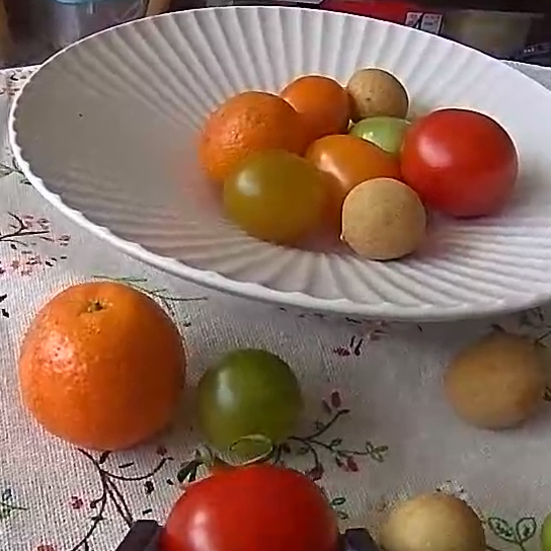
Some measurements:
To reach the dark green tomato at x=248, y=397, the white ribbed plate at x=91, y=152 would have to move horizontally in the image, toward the right.
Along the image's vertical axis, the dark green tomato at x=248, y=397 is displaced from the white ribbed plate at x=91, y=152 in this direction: down.
